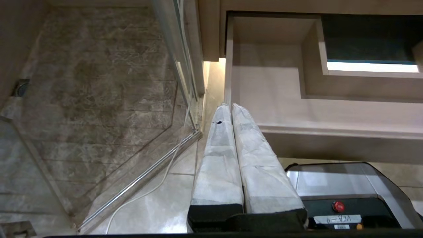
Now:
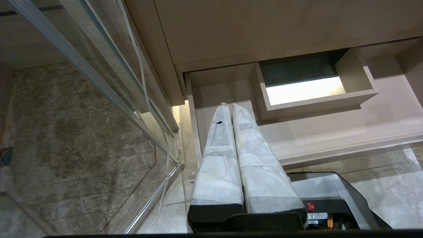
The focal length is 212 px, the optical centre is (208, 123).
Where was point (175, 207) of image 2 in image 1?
[182, 177]
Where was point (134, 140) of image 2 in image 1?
[153, 97]
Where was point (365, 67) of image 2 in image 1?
out of view
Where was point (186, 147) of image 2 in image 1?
[208, 116]
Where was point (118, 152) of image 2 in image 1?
[133, 105]
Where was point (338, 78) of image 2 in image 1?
[415, 65]
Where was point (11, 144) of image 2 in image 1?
[29, 76]
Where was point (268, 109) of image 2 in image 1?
[324, 73]
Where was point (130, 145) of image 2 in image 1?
[147, 101]
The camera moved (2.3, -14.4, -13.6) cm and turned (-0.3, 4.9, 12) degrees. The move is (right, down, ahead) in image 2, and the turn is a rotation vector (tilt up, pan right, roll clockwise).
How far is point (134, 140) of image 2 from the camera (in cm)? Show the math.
In image 1: (153, 97)
Lens distortion: small
Corrected for the turn = (153, 97) rotated by (0.3, -4.9, -12) degrees = (129, 109)
Disparity in y = 109 − 140 = -31 px
Pixels from centre = 109 − 123 = -14 px
Depth = (focal length × move down − pixels from centre × move ahead) / disparity = (212 × (-14.4) − (-14) × (-13.6)) / (-31) = (-3052.8 − 190.4) / (-31) = -3243.2 / (-31) = 104.6 cm
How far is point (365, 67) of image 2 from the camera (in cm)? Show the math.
In image 1: out of view, so can't triangulate
Depth by eye ≈ 75.5 cm
